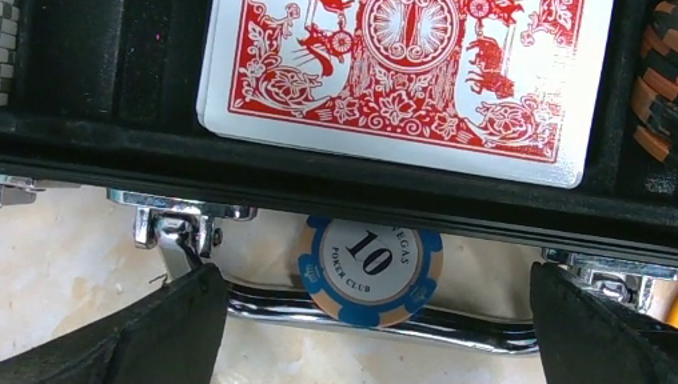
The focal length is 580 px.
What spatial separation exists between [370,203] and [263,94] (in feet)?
0.116

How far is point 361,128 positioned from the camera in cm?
13.3

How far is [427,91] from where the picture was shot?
13.2 centimetres

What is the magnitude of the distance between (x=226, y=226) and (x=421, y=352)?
6.7 cm

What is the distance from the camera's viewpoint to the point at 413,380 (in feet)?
0.550

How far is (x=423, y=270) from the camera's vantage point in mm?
156

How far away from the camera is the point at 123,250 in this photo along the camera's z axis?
0.557ft

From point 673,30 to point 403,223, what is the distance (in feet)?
0.241

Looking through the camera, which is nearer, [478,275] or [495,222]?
[495,222]

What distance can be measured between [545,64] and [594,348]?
0.212ft

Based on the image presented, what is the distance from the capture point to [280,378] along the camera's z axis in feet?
0.557

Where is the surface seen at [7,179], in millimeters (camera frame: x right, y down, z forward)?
(-75, -3, 135)

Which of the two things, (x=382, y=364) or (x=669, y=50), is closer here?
(x=669, y=50)

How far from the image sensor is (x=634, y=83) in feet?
0.437

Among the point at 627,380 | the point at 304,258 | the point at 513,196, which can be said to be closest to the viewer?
the point at 627,380

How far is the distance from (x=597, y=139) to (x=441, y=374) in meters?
0.080

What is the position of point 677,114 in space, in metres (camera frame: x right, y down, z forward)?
(0.075, -0.017, 0.122)

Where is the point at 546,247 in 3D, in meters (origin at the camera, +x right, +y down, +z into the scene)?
(0.047, 0.013, 0.127)

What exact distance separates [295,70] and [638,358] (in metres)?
0.091

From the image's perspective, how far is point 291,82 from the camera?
134mm

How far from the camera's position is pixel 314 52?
133 millimetres

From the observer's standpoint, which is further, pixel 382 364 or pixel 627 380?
pixel 382 364

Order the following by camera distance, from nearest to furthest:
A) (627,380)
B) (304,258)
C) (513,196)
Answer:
(627,380) < (513,196) < (304,258)
